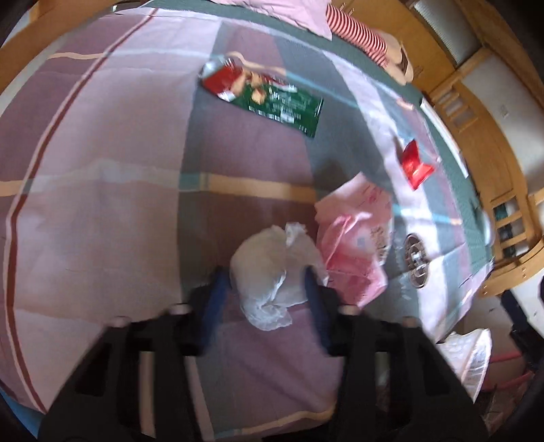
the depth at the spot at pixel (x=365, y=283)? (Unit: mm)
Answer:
108 mm
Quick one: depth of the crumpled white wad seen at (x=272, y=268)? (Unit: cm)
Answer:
11 cm
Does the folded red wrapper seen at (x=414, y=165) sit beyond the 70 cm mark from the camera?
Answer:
No
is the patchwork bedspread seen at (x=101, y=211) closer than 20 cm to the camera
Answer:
Yes
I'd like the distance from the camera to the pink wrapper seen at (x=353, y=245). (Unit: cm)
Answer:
12 cm
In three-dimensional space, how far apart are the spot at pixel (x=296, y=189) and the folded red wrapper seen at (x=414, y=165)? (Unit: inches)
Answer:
10 in
